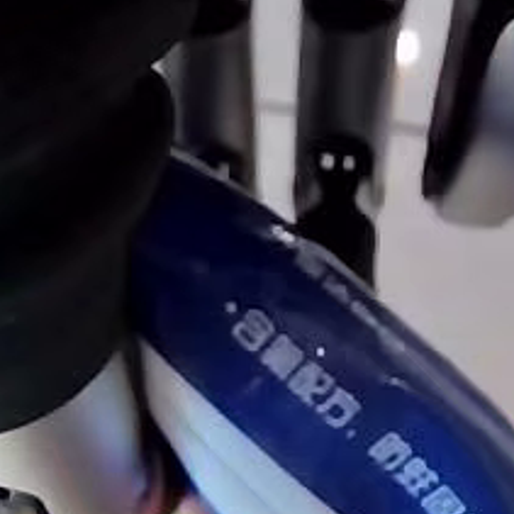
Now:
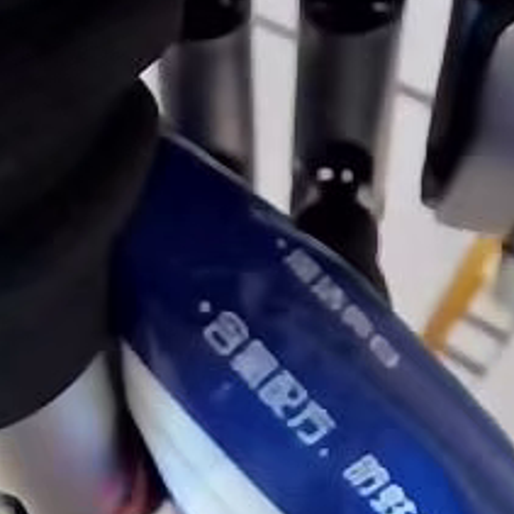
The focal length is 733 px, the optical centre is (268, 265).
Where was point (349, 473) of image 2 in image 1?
moved
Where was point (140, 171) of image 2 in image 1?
on the gripper
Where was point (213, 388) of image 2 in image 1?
moved
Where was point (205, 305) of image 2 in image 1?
moved
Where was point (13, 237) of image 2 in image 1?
on the gripper
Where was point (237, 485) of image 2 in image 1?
moved
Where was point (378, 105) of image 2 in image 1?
on the gripper
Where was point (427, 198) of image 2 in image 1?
on the gripper
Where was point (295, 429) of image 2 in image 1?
moved
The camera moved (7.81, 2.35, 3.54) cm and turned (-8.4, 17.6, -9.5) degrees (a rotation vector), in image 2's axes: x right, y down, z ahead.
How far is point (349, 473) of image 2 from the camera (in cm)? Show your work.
Match in image 1: it moved, so can't triangulate
Depth: about 8.8 cm
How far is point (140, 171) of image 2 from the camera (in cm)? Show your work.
Match in image 1: it moves with the camera, so can't triangulate
Depth: about 7.5 cm
